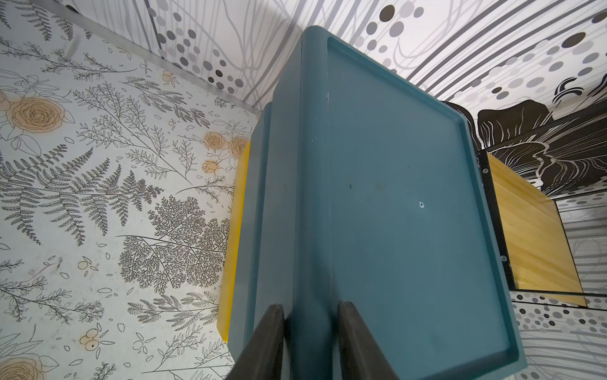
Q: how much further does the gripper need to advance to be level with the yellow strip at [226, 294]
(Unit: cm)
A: 9.6 cm.
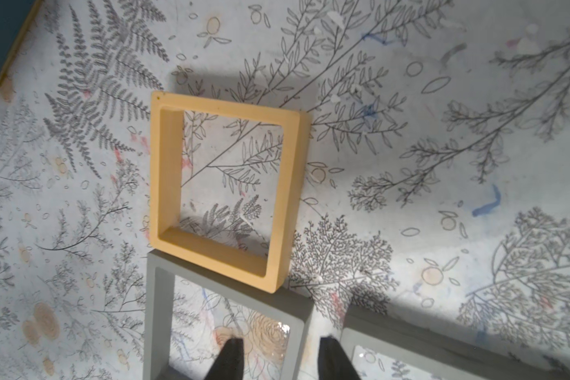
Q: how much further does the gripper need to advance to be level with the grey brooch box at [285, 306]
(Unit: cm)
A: 4.8 cm.
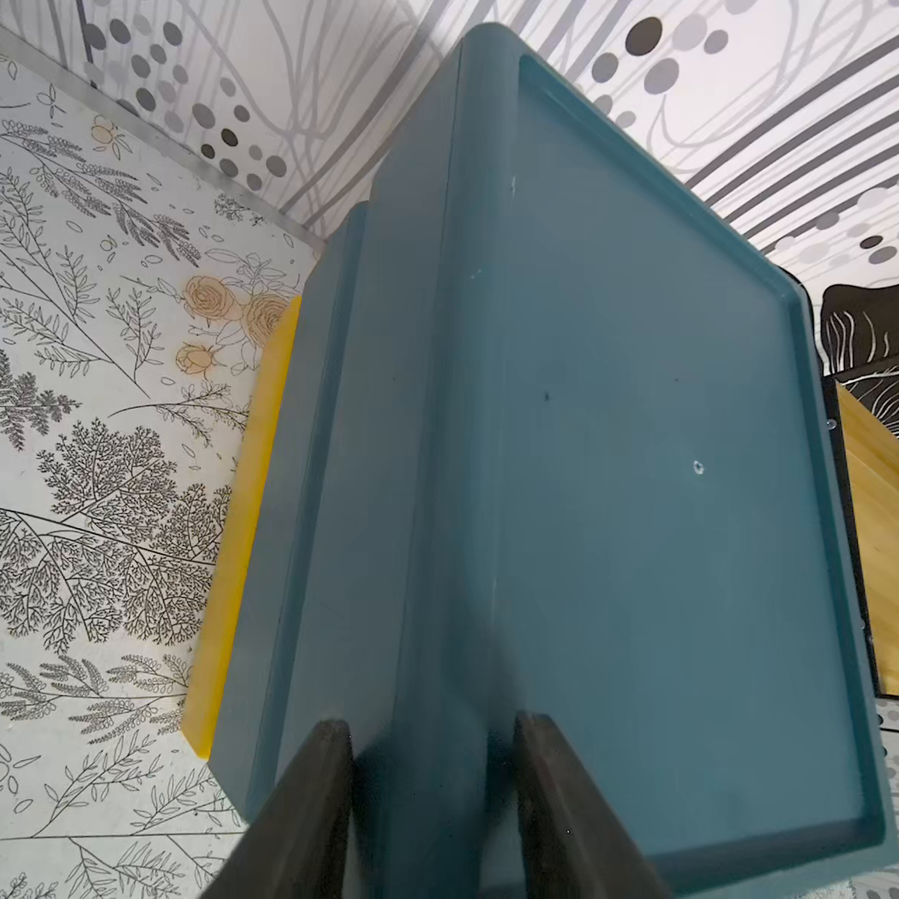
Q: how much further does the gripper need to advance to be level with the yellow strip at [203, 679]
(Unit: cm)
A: 10.6 cm.
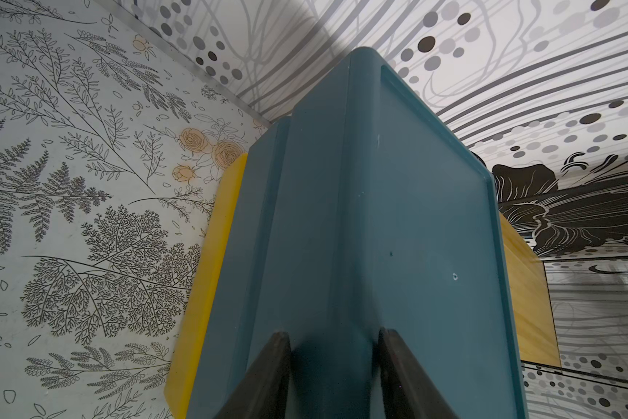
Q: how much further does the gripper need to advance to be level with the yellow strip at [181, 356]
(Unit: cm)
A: 6.7 cm.
